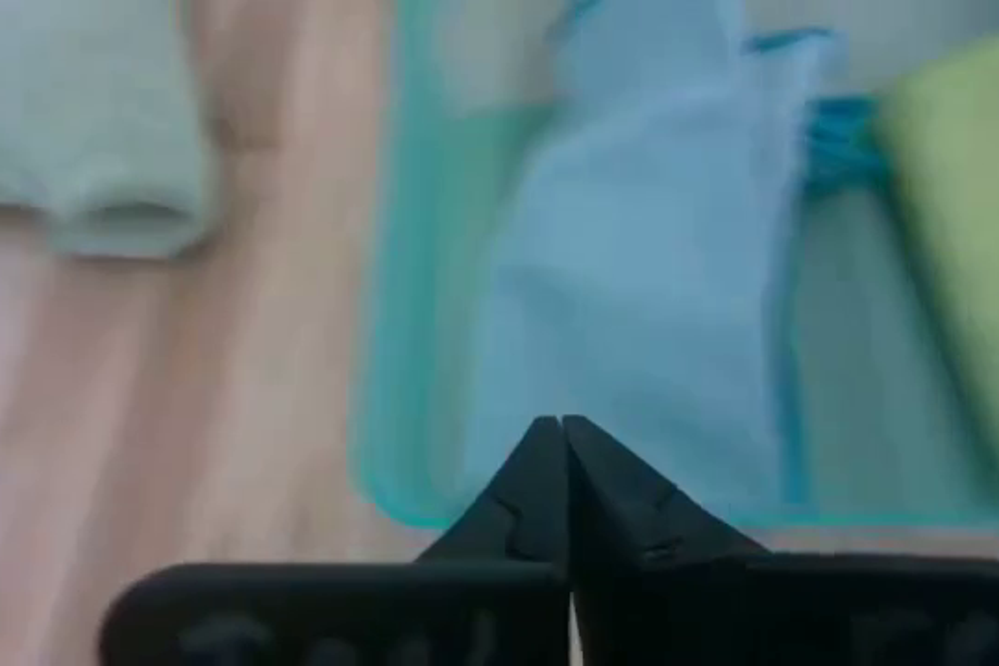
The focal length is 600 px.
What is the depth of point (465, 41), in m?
0.268
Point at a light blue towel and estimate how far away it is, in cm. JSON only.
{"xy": [661, 241], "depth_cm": 17.6}
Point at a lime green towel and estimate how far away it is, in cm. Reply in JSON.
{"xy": [994, 221], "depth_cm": 19.1}
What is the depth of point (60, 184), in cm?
21.1
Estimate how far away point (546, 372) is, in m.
0.189
